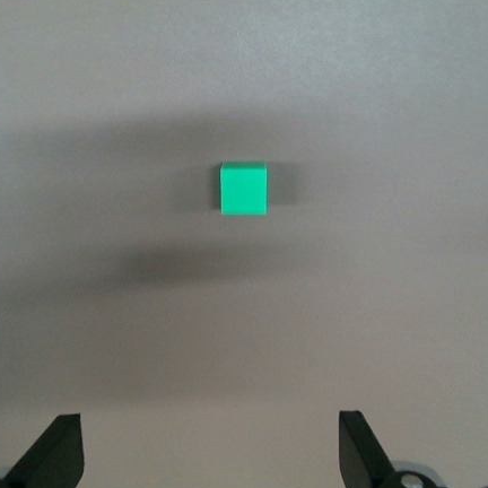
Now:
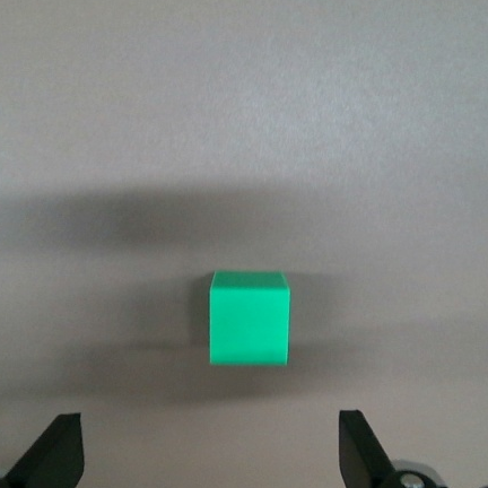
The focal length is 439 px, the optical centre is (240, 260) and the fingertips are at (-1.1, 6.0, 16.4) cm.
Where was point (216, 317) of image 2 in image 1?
[226, 197]
